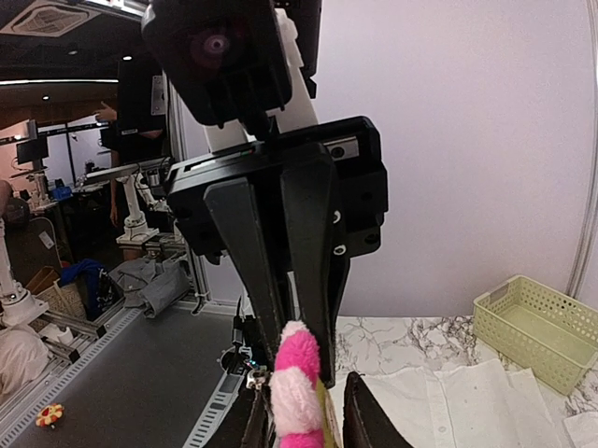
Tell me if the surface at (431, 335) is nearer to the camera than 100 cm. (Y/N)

Y

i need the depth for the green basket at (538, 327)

I'd say 57.5 cm.

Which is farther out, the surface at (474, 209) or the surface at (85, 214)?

The surface at (85, 214), I'd say.

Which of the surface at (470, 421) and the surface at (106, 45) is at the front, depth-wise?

That would be the surface at (470, 421).

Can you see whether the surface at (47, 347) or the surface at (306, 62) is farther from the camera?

I'd go with the surface at (47, 347).

